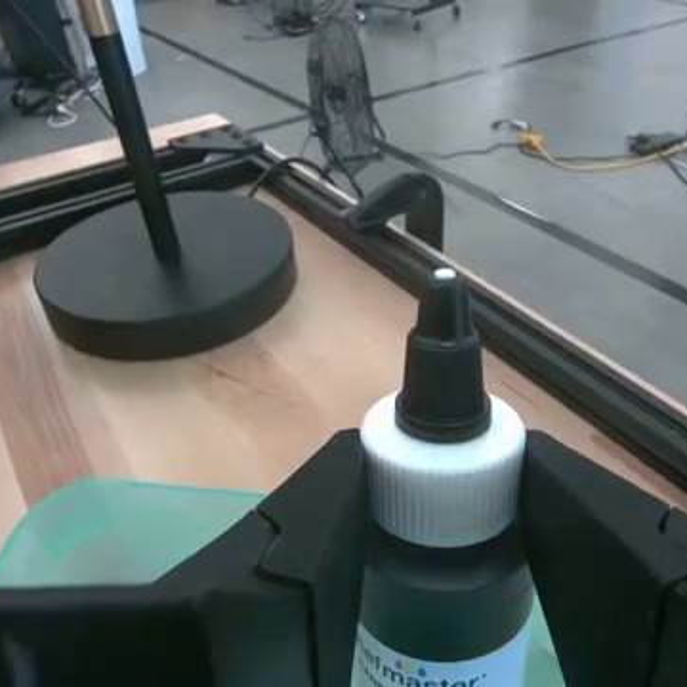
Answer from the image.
Is the bottle less than 10 millimetres from where the fingers end?
=> no
What is the separation between the fingertips and the white cap @ 445,485? No need to be exact. Spell it out.
=> eighteen millimetres
